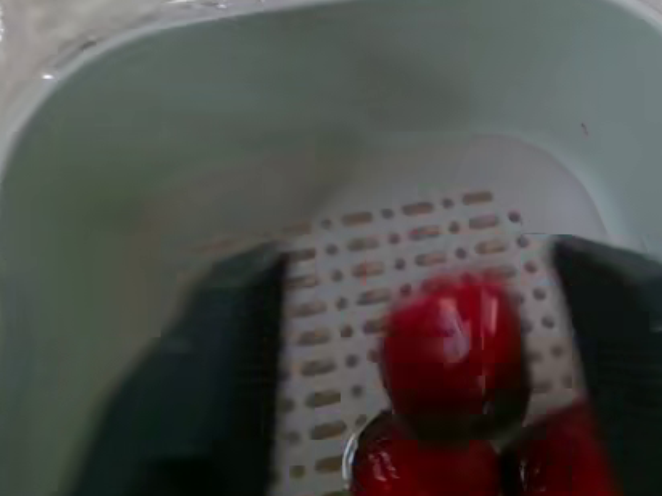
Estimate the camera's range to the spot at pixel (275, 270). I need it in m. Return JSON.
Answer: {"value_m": 0.098}
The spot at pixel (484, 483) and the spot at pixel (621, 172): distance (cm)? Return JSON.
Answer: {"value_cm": 8.3}
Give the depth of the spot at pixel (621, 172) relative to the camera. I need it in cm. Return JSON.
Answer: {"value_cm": 15.3}
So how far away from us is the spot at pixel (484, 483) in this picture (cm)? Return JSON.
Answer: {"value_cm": 12.6}
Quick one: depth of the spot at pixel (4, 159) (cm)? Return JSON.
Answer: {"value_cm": 11.6}
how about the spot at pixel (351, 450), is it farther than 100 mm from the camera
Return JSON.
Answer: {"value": true}
